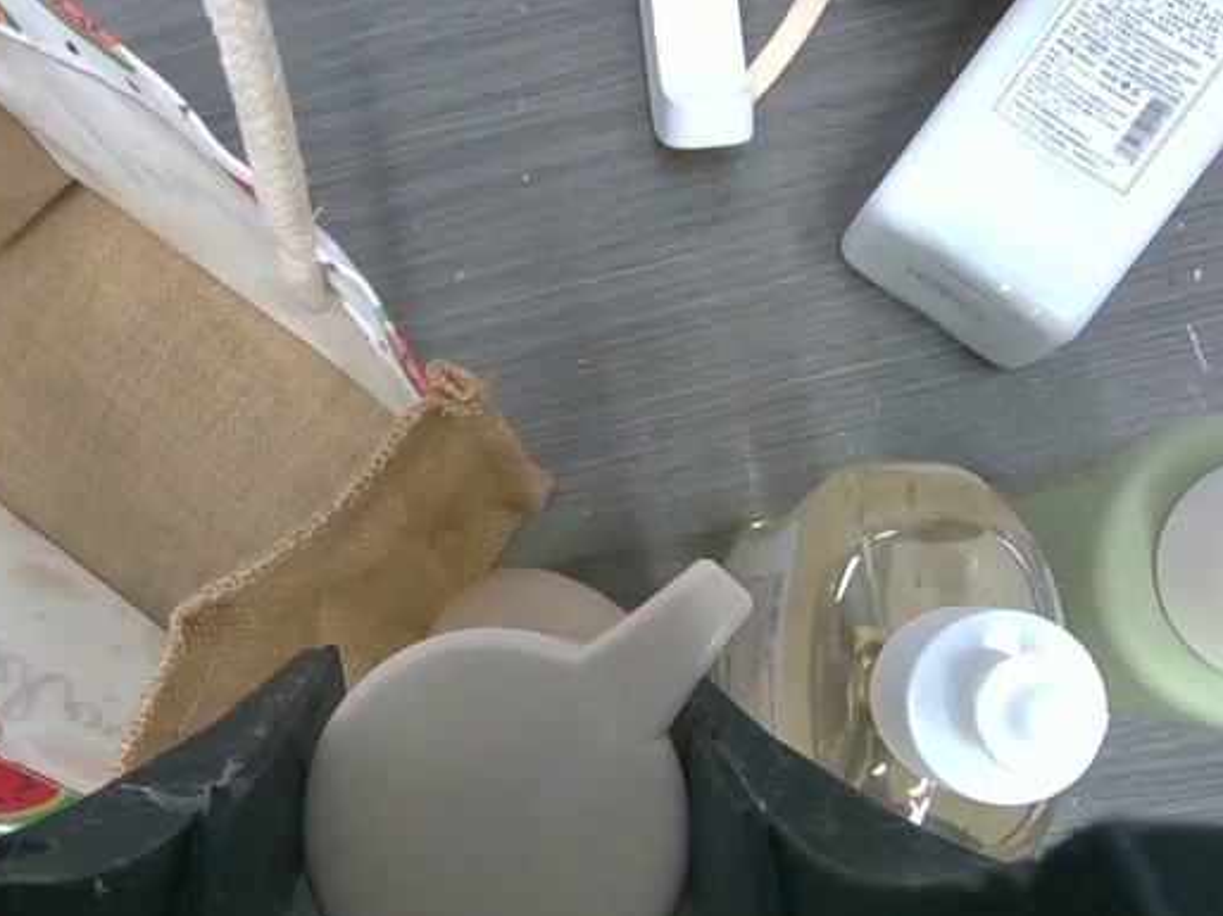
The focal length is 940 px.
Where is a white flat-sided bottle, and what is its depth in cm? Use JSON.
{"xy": [1090, 110], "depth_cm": 27.2}
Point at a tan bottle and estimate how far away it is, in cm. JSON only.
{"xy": [907, 653], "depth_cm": 15.0}
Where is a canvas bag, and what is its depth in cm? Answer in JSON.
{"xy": [98, 443], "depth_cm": 34.4}
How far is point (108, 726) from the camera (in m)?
0.261
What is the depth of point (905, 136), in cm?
32.1
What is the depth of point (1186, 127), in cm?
26.9
